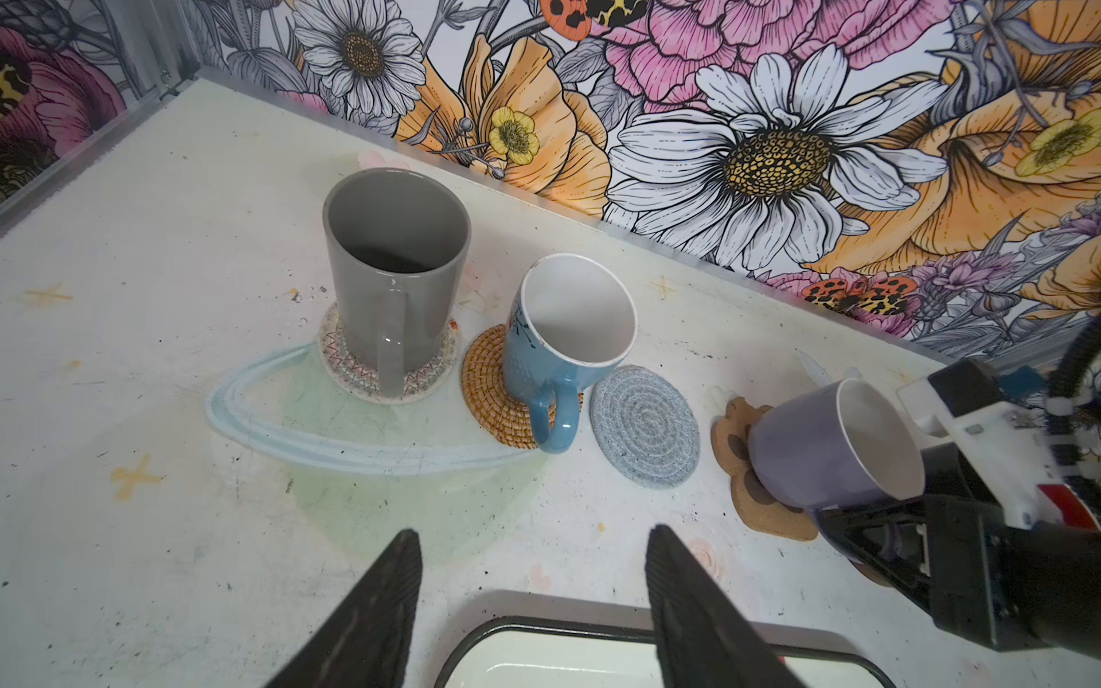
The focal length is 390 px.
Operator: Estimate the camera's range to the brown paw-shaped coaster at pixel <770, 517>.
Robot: 344 mm or so.
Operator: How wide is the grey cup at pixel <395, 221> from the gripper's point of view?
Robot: Maybe 75 mm.
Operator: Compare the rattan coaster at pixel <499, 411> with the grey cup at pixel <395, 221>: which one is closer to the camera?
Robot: It's the grey cup.
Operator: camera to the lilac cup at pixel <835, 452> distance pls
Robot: The depth is 277 mm.
